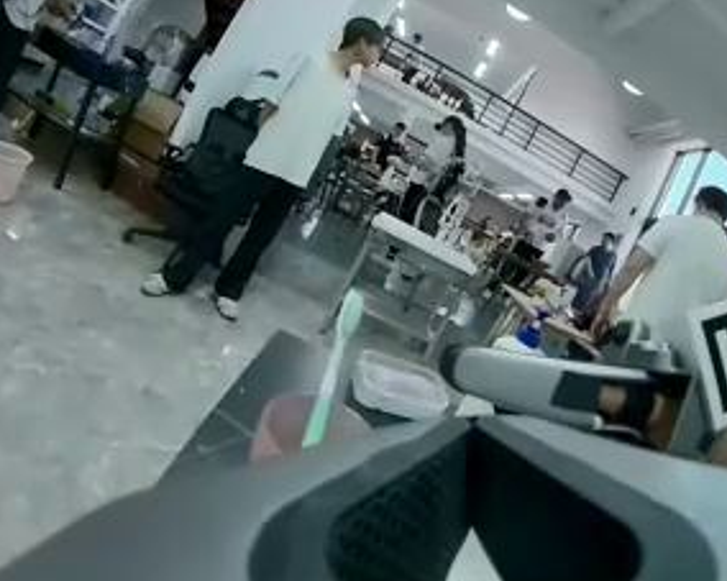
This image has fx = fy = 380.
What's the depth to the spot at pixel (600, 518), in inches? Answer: 2.5 inches
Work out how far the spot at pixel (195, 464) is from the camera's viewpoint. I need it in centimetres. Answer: 29.6 centimetres
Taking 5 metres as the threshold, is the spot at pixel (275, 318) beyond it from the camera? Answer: nope
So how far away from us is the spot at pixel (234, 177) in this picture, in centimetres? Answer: 183.1 centimetres
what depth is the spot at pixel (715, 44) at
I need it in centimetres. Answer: 145.2 centimetres
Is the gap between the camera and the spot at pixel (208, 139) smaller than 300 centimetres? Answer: yep
